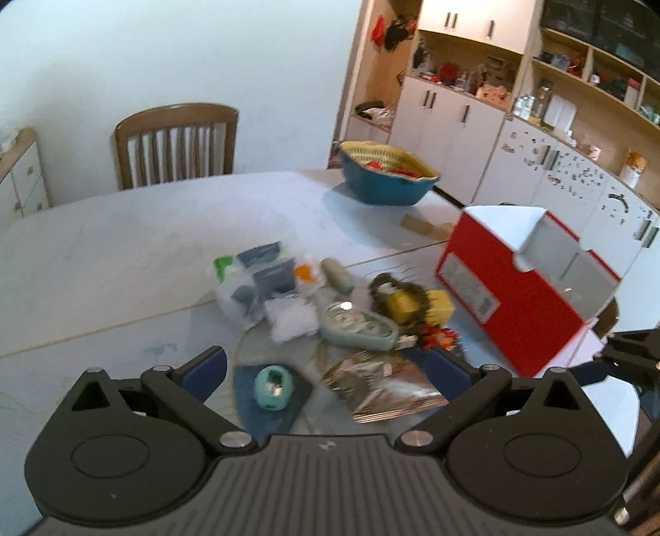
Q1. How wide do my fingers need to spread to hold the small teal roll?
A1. ~1.2 inches

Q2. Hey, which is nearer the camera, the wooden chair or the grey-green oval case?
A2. The grey-green oval case

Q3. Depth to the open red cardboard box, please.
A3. ~11.9 inches

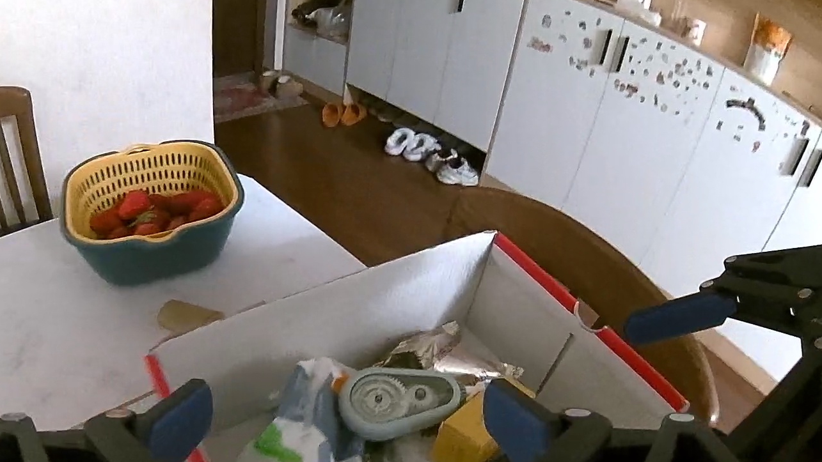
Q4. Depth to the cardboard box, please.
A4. ~12.1 inches

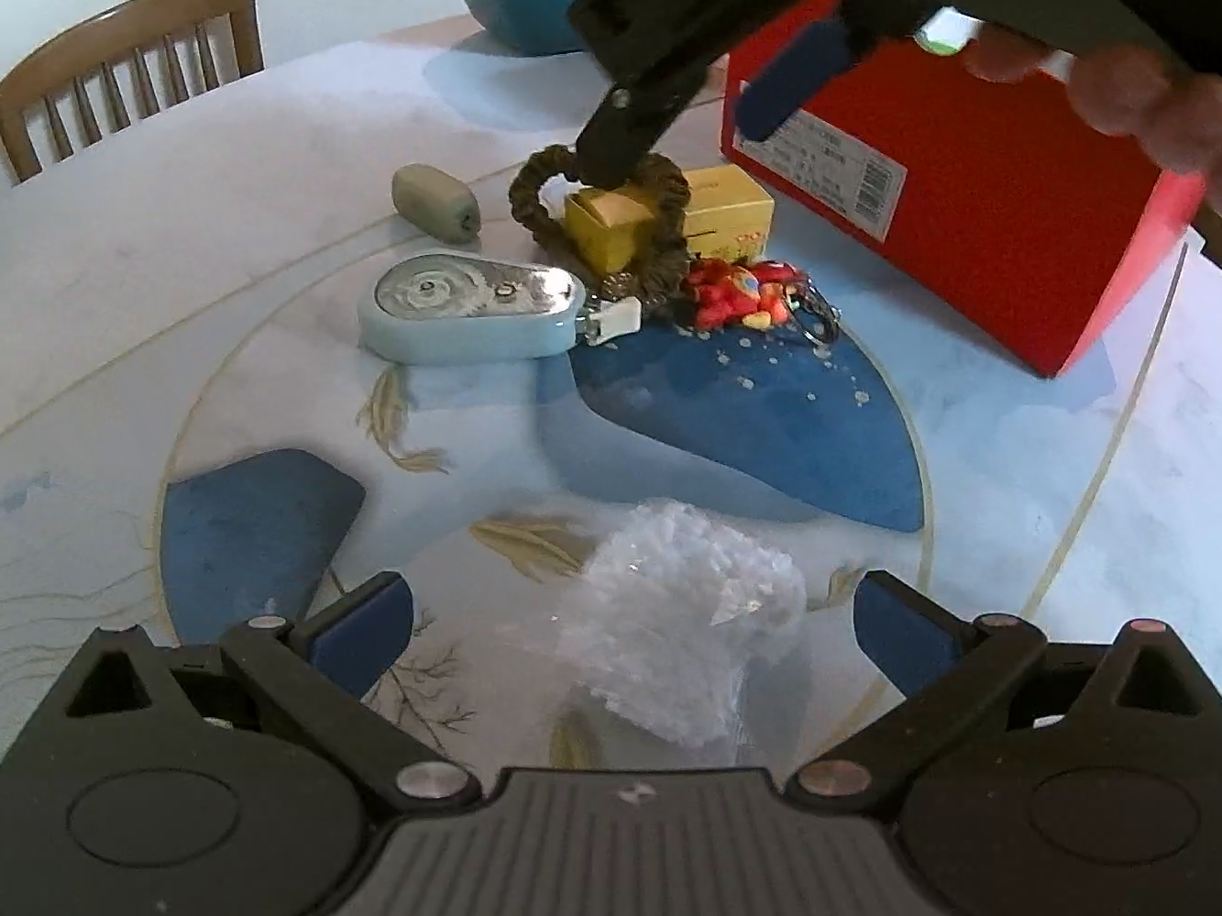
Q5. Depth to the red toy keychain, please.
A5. ~9.3 inches

